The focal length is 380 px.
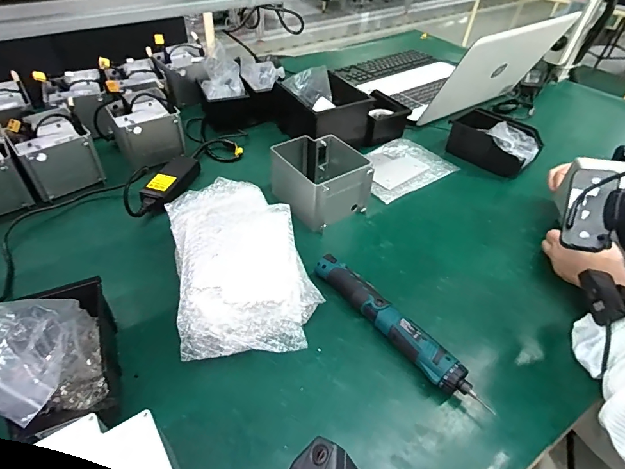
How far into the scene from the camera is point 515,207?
0.768 metres

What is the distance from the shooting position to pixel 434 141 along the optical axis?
90.3cm

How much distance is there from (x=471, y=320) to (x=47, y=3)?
62.7 cm

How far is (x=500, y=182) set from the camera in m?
0.828

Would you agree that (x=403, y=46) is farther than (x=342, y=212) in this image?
Yes

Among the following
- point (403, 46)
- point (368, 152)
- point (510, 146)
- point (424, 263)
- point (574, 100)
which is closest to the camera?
point (424, 263)

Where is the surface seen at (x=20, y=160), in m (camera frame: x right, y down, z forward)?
(-0.511, -0.129, 0.622)

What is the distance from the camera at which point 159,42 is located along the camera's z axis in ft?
3.275

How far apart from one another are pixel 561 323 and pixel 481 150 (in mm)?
420

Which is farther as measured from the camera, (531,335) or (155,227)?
(155,227)

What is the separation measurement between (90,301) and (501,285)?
612mm

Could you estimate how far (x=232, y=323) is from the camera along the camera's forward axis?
45.2cm

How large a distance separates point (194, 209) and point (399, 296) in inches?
13.58

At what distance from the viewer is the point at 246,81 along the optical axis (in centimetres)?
90.6

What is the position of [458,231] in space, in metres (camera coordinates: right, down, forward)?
(0.266, -0.005, 0.709)

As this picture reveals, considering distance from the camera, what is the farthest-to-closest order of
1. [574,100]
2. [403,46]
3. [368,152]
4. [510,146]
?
1. [403,46]
2. [574,100]
3. [368,152]
4. [510,146]

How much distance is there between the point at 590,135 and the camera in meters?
1.043

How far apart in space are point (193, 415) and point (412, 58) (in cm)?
123.1

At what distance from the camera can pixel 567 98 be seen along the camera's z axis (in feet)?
3.864

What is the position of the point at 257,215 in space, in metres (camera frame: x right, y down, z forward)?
(-0.082, -0.028, 0.550)

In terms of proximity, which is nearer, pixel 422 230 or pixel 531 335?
pixel 531 335

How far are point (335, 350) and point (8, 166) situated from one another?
632 millimetres

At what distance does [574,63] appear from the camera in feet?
3.824
